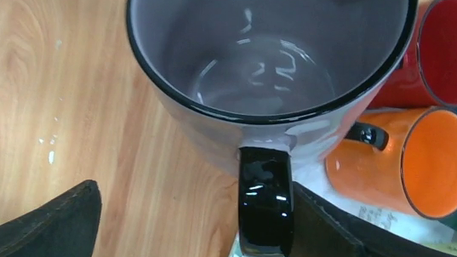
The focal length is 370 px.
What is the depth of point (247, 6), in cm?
15.8
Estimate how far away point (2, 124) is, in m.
0.246
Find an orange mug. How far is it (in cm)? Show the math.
Location: (400, 165)
Edges: (390, 208), (414, 109)
Size in pixels = √((414 - 390)² + (208 - 109)²) = 102 px
Actual size ≈ 7.9 cm
Depth = focal length · actual size / size in pixels = 370 · 7.9 / 102 = 28.7 cm
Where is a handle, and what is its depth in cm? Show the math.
Location: (265, 168)
Edges: (238, 202), (293, 202)
Size in pixels = 293 - 238 = 55 px
Actual size ≈ 1.5 cm
Depth = focal length · actual size / size in pixels = 370 · 1.5 / 55 = 10.1 cm
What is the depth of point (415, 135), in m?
0.318
